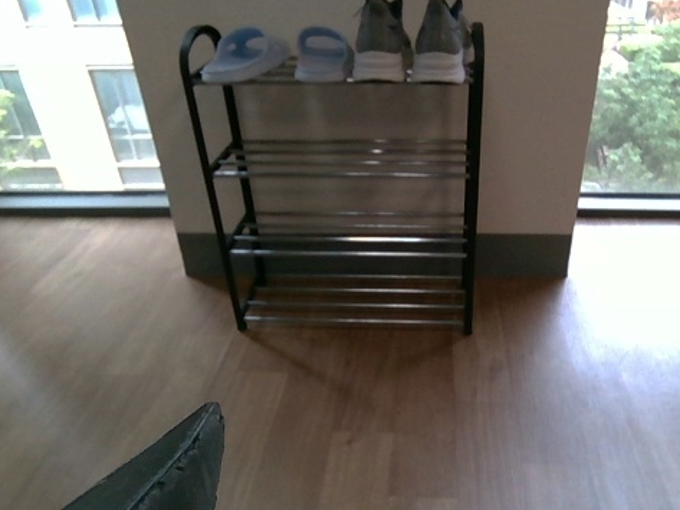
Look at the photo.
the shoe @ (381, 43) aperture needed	8.6 cm
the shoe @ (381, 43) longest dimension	12.3 cm
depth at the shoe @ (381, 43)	93.6 cm
